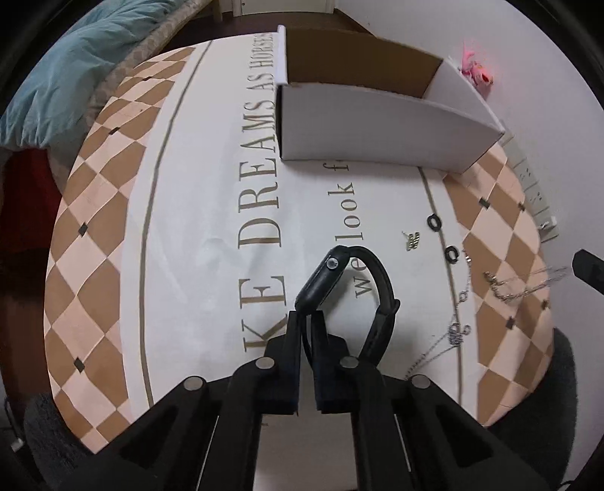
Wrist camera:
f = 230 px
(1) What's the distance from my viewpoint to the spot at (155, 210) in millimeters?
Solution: 148 mm
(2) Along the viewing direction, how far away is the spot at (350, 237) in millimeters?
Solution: 154 mm
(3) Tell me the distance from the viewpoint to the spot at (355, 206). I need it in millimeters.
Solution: 160 mm
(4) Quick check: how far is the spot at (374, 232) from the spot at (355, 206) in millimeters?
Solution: 24 mm
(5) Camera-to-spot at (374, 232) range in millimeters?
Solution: 156 mm
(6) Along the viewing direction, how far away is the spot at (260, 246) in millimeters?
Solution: 147 mm
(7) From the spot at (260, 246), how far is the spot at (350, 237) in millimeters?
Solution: 60 mm
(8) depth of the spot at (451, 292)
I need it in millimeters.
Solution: 149 mm
